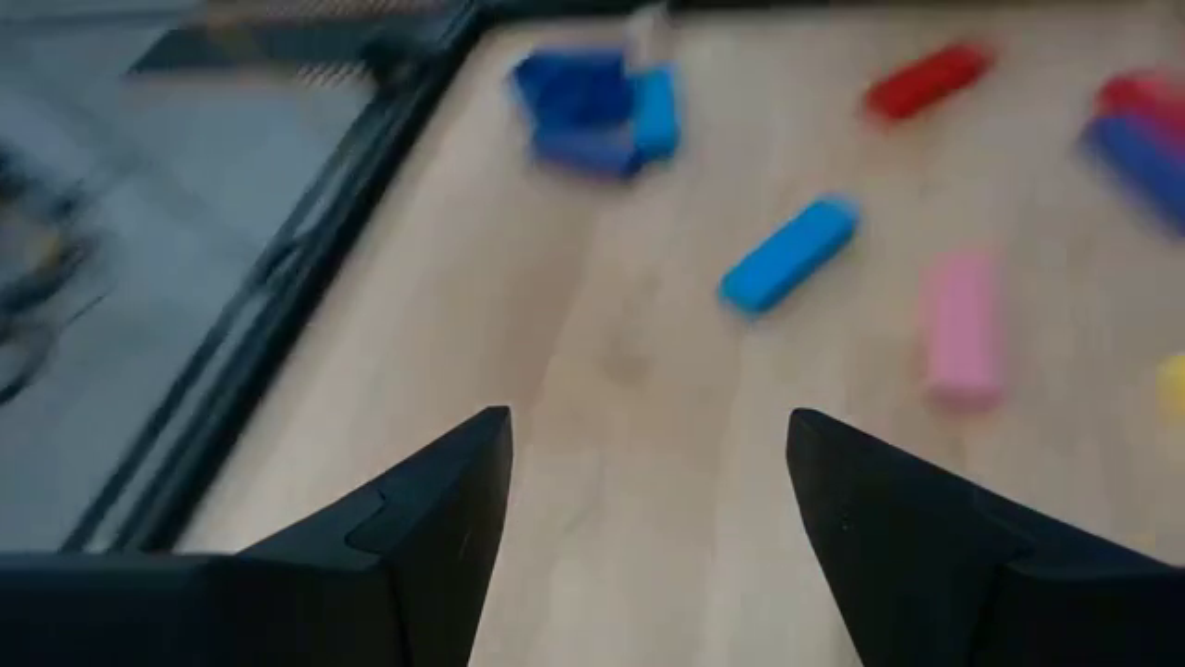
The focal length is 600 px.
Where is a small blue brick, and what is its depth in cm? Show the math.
Position in the image: (804, 243)
Opposite edges: (775, 234), (809, 275)
Size in the image = √((809 - 775)² + (275 - 234)²) = 53 px
Actual size ≈ 2.7 cm
Distance = focal length × actual size / size in the image = 600 × 2.7 / 53 = 30.6 cm
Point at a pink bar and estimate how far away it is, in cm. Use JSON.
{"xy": [960, 284], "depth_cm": 27.0}
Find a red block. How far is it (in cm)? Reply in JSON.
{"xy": [948, 71], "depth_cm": 35.1}
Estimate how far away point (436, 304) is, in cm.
34.5
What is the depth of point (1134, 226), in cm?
28.3
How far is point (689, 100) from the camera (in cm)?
40.1
